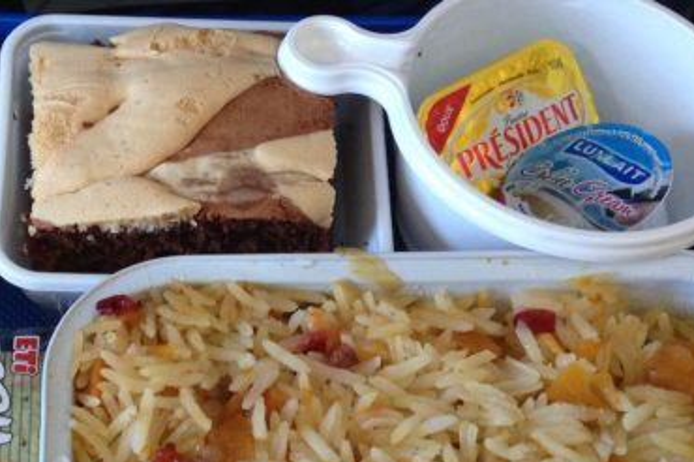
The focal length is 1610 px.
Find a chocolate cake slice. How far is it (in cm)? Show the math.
Location: (175, 149)
Opposite edges: (32, 153), (336, 149)
Span in the image = sqrt((336 - 32)^2 + (153 - 149)^2) = 304 px
Real span ≈ 7.3 cm
Depth = focal length * real span / span in the image = 1610 * 7.3 / 304 = 38.7 cm
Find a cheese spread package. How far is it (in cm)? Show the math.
Location: (507, 111)
Opposite edges: (437, 151), (580, 70)
Span in the image = sqrt((580 - 437)^2 + (151 - 70)^2) = 164 px
Real span ≈ 4.1 cm
Depth = focal length * real span / span in the image = 1610 * 4.1 / 164 = 40.2 cm
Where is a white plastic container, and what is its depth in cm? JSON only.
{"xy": [14, 158], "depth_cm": 40.2}
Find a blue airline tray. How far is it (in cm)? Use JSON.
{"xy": [0, 299], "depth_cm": 41.1}
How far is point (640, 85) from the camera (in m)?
0.41
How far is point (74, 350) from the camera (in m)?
0.36
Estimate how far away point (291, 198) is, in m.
0.38
